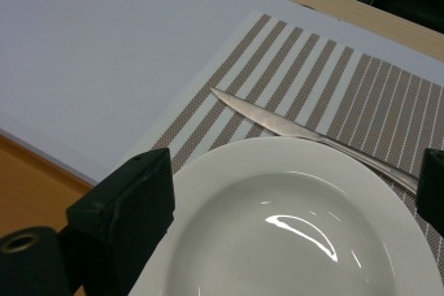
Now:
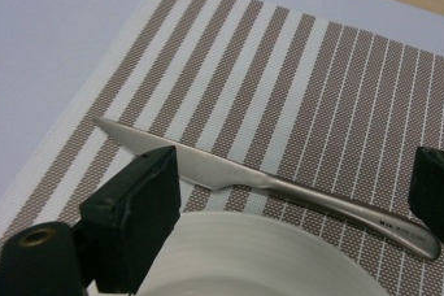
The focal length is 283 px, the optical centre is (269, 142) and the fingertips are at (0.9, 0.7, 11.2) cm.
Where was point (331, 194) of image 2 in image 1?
[360, 152]
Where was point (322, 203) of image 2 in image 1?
[354, 156]
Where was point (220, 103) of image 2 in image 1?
[290, 91]
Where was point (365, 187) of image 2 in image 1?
[382, 152]
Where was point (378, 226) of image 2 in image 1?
[389, 175]
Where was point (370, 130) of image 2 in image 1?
[386, 121]
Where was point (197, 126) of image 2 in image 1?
[276, 102]
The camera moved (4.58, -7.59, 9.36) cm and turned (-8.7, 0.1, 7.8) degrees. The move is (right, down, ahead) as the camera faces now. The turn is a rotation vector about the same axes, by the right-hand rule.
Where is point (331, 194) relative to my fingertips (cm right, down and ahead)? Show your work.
Same point in image 1: (360, 152)
Lens distortion: small
Corrected for the turn = (360, 152) rotated by (8.7, -0.1, -7.8) degrees = (358, 96)
Disparity in y = 96 − 194 = -98 px
Pixels from centre = 96 − 142 = -46 px
Depth = (focal length × move down − pixels from centre × move ahead) ÷ disparity = (283 × (-7.59) − (-46) × 9.36) ÷ (-98) = (-2147.97 − (-430.56)) ÷ (-98) = -1717.41 ÷ (-98) = 17.5 cm
Right of the camera = (x − centre x) × depth ÷ focal length = (331 − 269) × 17.5 ÷ 283 = 3.8 cm
Down from the camera = (y − centre y) × depth ÷ focal length = (194 − 142) × 17.5 ÷ 283 = 3.2 cm
From the fingertips = (right, down, depth) − fingertips = (3.8, 3.2, 17.5) − (0.9, 0.7, 11.2) = (2.9, 2.5, 6.3) cm
Between the fingers? no
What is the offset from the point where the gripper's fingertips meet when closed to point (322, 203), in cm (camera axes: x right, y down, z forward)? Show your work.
Same point in image 1: (354, 156)
Lens distortion: small
Corrected for the turn = (354, 156) rotated by (8.7, -0.1, -7.8) degrees = (352, 101)
Disparity in y = 101 − 203 = -102 px
Pixels from centre = 101 − 142 = -41 px
Depth = (focal length × move down − pixels from centre × move ahead) ÷ disparity = (283 × (-7.59) − (-41) × 9.36) ÷ (-102) = (-2147.97 − (-383.76)) ÷ (-102) = -1764.21 ÷ (-102) = 17.3 cm
Right of the camera = (x − centre x) × depth ÷ focal length = (322 − 269) × 17.3 ÷ 283 = 3.2 cm
Down from the camera = (y − centre y) × depth ÷ focal length = (203 − 142) × 17.3 ÷ 283 = 3.7 cm
From the fingertips = (right, down, depth) − fingertips = (3.2, 3.7, 17.3) − (0.9, 0.7, 11.2) = (2.3, 3.0, 6.1) cm
Between the fingers? no
